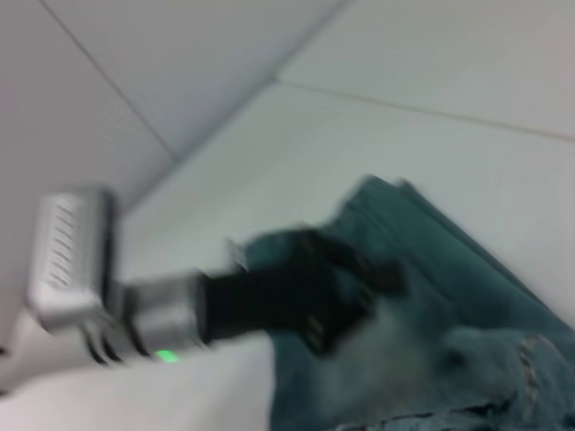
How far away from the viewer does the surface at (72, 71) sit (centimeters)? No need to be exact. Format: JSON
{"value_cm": 82}
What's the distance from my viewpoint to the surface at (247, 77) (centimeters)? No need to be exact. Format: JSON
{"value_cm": 94}
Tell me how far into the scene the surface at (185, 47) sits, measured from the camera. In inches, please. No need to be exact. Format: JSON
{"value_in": 35}
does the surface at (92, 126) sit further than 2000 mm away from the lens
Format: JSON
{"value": false}
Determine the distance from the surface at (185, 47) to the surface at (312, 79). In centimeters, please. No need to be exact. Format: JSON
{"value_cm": 19}
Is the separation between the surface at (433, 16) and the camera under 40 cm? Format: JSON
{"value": false}
